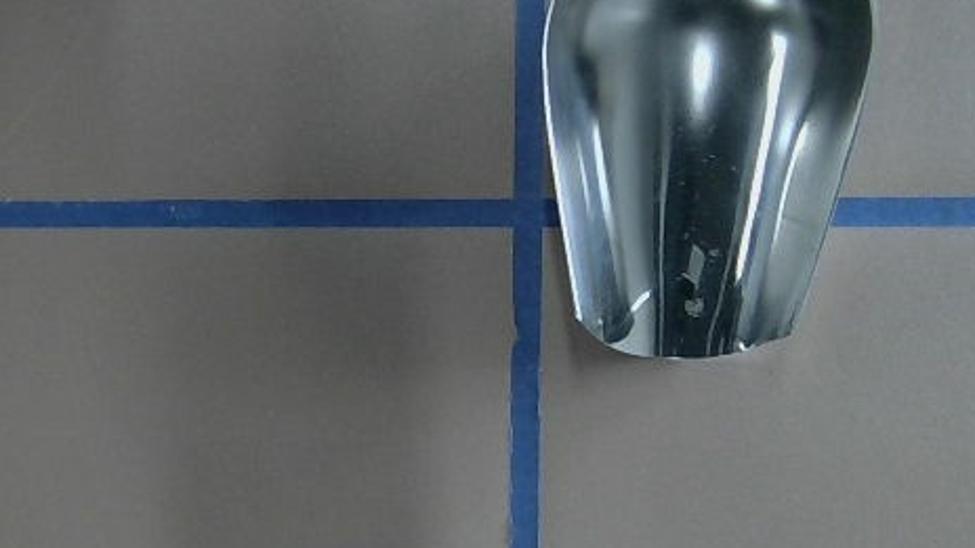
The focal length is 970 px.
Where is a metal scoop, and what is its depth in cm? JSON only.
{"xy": [709, 30], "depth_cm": 29.7}
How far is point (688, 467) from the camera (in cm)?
33.0
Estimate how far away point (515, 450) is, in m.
0.34
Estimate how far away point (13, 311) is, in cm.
35.6
